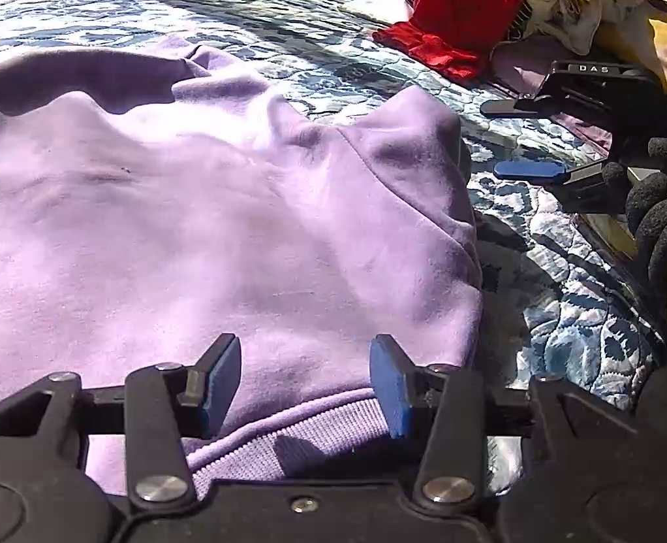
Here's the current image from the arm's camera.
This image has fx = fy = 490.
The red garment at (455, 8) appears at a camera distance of 77.4 cm.
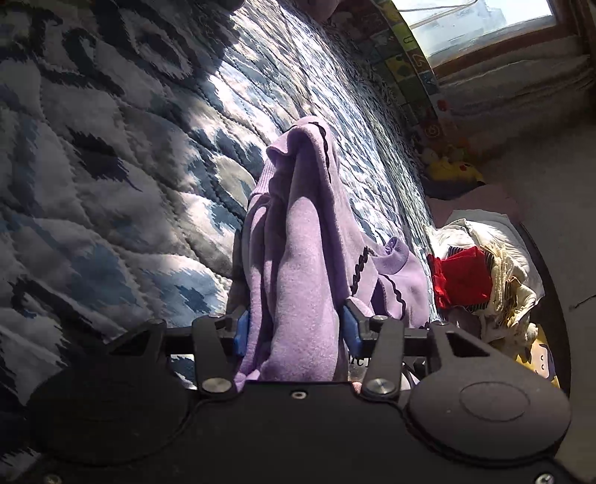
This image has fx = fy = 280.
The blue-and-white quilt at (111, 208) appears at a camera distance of 11.4 cm.
